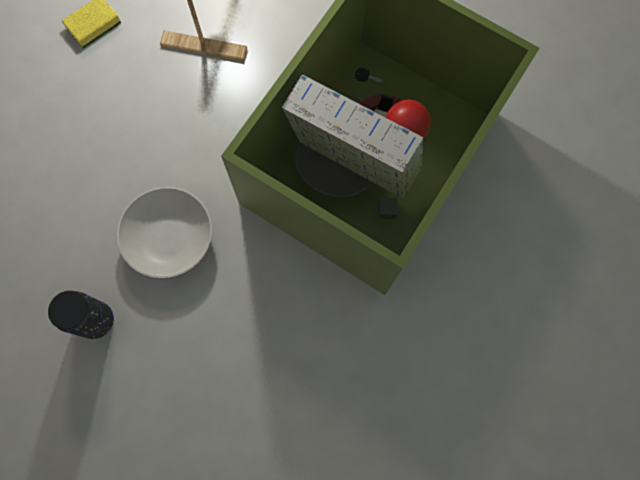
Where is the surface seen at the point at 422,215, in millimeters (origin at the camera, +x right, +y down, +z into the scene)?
(179, -43, 1091)

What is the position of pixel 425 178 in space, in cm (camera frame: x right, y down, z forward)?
(18.7, -10.9, 110.8)

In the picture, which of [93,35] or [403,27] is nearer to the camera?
[403,27]

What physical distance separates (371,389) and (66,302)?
19.41 inches

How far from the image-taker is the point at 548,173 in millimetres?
1116

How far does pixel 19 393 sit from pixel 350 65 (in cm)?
80.5

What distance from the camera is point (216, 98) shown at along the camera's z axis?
114.6 cm

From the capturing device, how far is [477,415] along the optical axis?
101.0 cm

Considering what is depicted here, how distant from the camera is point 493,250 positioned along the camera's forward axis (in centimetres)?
107.9

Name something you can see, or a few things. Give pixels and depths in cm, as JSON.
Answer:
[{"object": "jar", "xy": [80, 314], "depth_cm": 91.9}, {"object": "box", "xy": [354, 136], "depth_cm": 89.4}]

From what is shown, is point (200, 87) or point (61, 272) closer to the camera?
point (61, 272)

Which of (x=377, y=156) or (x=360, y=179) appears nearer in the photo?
(x=377, y=156)

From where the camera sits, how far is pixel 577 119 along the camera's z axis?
1143mm

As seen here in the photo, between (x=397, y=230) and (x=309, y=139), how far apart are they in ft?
0.73

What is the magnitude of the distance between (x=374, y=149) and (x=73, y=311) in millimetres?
501

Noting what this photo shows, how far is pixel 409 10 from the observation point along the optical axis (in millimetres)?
1011

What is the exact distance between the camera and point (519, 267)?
3.518ft

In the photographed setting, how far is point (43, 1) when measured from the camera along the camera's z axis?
3.914 ft
